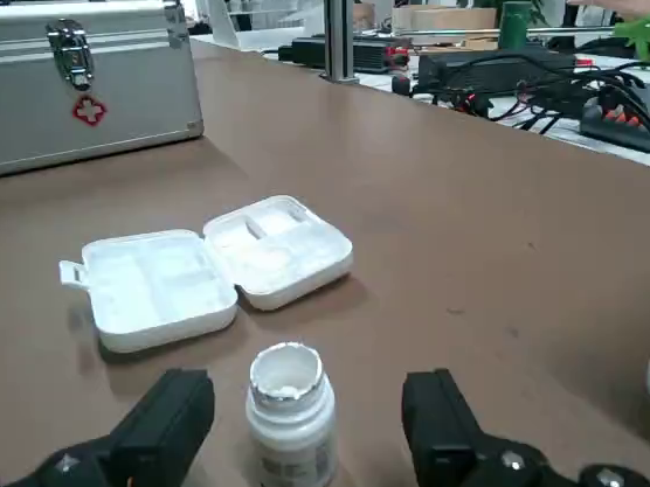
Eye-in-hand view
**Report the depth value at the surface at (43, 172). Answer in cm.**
Approximately 49.4 centimetres

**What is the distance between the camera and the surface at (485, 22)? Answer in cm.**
Approximately 131.6 centimetres

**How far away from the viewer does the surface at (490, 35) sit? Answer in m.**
Approximately 1.143 metres

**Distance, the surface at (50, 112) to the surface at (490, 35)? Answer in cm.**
Approximately 105.6 centimetres

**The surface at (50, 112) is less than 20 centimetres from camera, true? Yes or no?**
No

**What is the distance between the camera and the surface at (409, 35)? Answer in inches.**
Approximately 50.0 inches

